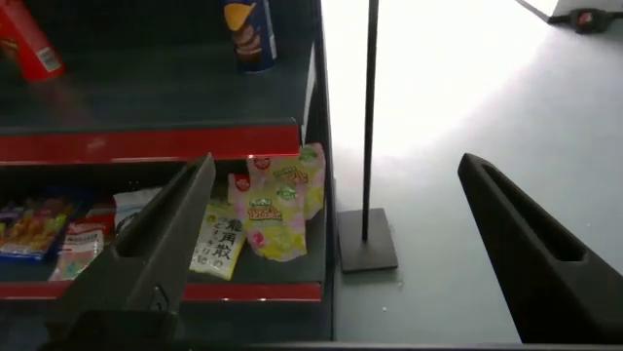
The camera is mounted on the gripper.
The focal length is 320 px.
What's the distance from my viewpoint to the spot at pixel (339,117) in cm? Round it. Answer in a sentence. From the lens, the spot at pixel (339,117) is about 194 centimeters away.
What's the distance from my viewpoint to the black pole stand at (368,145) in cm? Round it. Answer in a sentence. From the lens, the black pole stand at (368,145) is about 99 centimeters away.
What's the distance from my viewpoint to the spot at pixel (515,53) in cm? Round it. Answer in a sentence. From the lens, the spot at pixel (515,53) is about 226 centimeters away.
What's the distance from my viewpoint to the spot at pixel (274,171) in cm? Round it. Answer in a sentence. From the lens, the spot at pixel (274,171) is about 71 centimeters away.
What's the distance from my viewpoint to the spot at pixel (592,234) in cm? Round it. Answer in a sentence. From the lens, the spot at pixel (592,234) is about 129 centimeters away.
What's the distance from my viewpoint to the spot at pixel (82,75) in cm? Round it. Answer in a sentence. From the lens, the spot at pixel (82,75) is about 56 centimeters away.
